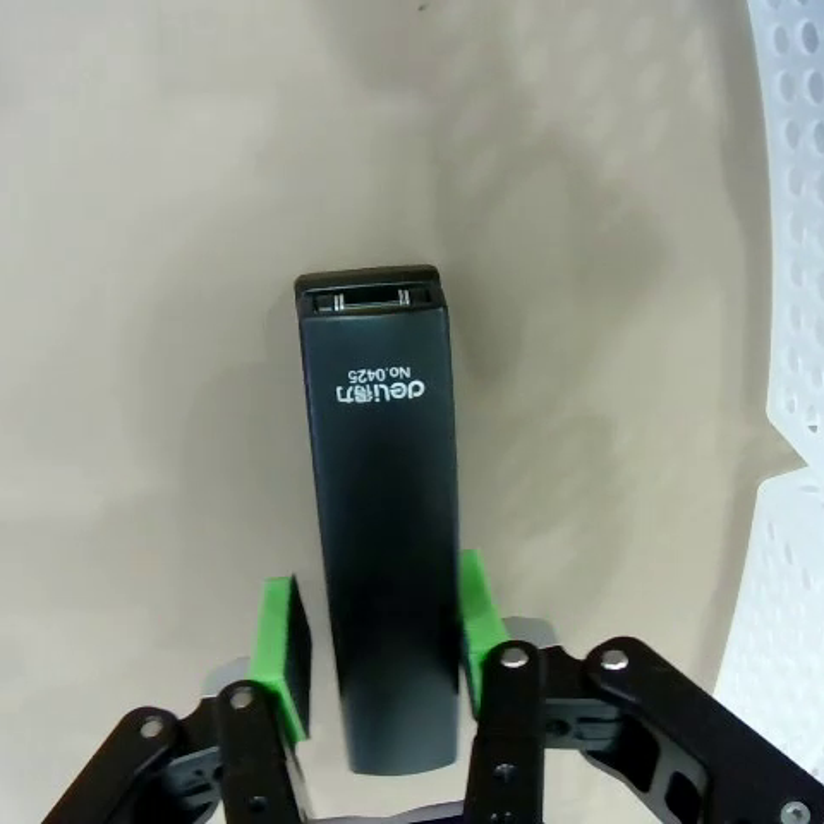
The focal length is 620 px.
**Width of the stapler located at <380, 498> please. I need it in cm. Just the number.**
2.9

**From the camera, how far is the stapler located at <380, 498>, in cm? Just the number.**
13.0

